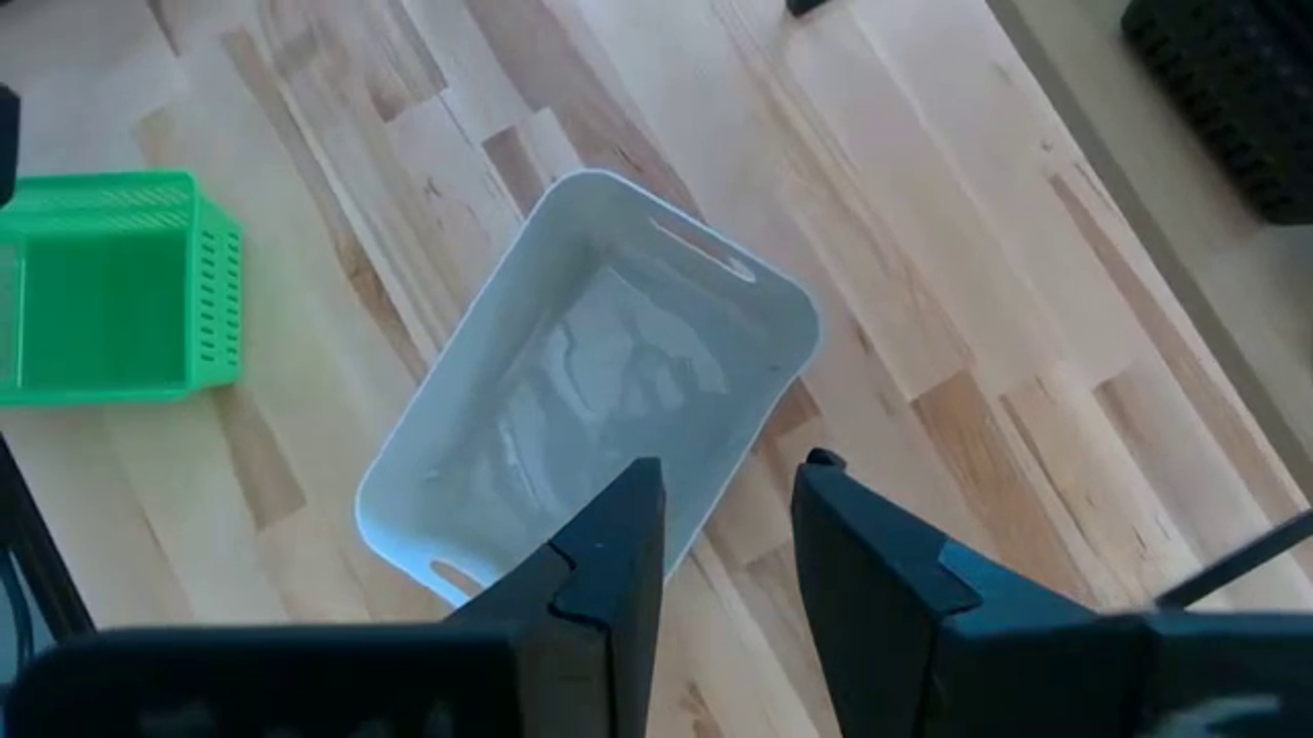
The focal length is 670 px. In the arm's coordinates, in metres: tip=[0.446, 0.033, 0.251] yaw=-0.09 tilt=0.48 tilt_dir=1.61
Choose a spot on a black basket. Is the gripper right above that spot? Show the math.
Black basket: pixel (1223, 50)
Where the gripper would land: (720, 459)
Gap right in the image ≈ 0.143 m
Gap up in the image ≈ 0.121 m
Image right, in the arm's axes = (cos(yaw), sin(yaw)) = (cos(-0.09), sin(-0.09)) = (0.996, -0.090)
Image up, in the arm's axes = (-sin(yaw), cos(yaw)) = (0.090, 0.996)
Move = gap right * image right + gap up * image up = 0.143 * (0.996, -0.090) + 0.121 * (0.090, 0.996) = (0.153, 0.108) m
Target = tip + move = (0.446, 0.033) + (0.153, 0.108) = (0.599, 0.141) m
Distance to move = sqrt(0.153^2 + 0.108^2) = 0.187 m
Lined up (within 0.02 m)? 0.187 >= 0.02, so no
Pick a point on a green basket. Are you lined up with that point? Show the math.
Green basket: pixel (120, 244)
Where the gripper would land: (720, 459)
Gap right in the image ≈ -0.340 m
Gap up in the image ≈ 0.118 m
Image right, in the arm's axes = (cos(yaw), sin(yaw)) = (cos(-0.09), sin(-0.09)) = (0.996, -0.090)
Image up, in the arm's axes = (-sin(yaw), cos(yaw)) = (0.090, 0.996)
Move = gap right * image right + gap up * image up = -0.340 * (0.996, -0.090) + 0.118 * (0.090, 0.996) = (-0.328, 0.148) m
Target = tip + move = (0.446, 0.033) + (-0.328, 0.148) = (0.118, 0.181) m
Distance to move = sqrt((-0.328)^2 + 0.148^2) = 0.360 m
Lined up (within 0.02 m)? 0.360 >= 0.02, so no
